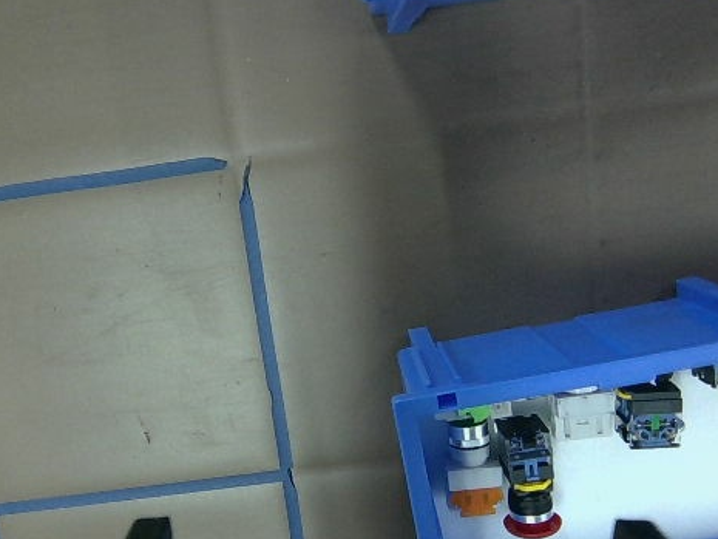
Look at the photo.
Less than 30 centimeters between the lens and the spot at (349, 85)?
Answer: No
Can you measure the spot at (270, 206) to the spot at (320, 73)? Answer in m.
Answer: Roughly 0.093 meters
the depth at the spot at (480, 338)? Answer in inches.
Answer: Roughly 19.2 inches
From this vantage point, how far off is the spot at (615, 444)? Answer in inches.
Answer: Roughly 19.8 inches
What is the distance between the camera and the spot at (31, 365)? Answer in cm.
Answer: Roughly 50.4 centimeters
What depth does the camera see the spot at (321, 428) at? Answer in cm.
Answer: Roughly 51.7 centimeters
